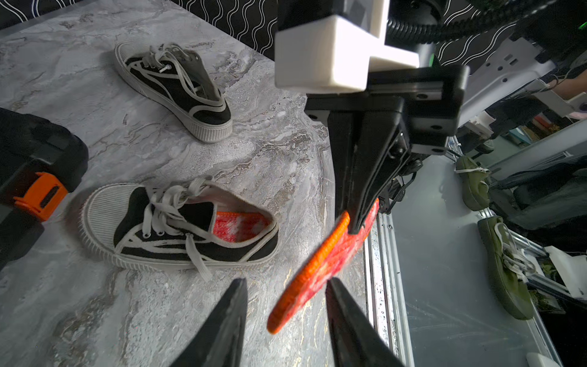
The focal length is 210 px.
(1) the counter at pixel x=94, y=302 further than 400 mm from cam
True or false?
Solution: false
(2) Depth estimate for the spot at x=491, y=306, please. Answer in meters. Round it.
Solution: Roughly 0.49 m.
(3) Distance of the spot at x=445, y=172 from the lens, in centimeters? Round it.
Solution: Roughly 74 cm.
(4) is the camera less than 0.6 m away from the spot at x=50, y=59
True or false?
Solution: true
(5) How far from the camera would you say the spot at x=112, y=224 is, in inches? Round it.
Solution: I'd say 9 in.
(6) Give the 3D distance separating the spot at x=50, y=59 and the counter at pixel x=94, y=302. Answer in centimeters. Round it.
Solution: It comes to 38 cm.
